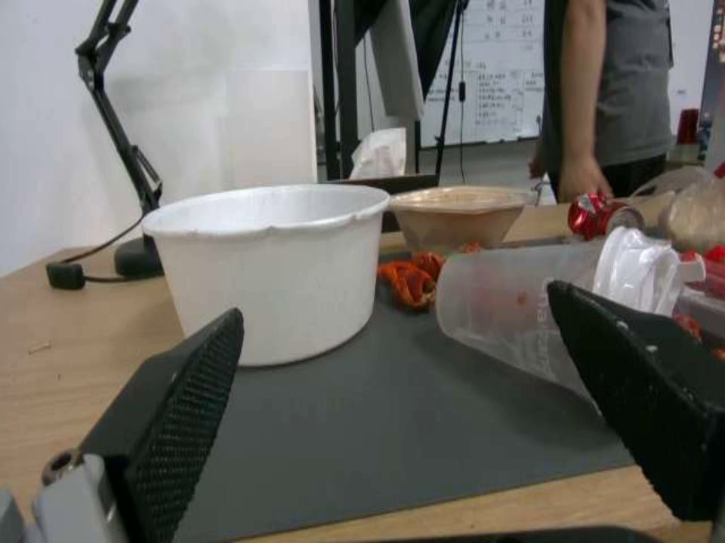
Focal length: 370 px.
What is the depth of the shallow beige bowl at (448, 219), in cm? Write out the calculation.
True span ≈ 15.3 cm
Edge pixels: (399, 224), (519, 214)
Span in the image = √((519 − 399)² + (224 − 214)²) = 120 px
Distance = focal length × true span ÷ span in the image = 370 × 15.3 ÷ 120 = 47.2 cm
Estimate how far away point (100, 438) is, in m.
0.071
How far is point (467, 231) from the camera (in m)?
0.464
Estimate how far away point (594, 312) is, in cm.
9.7
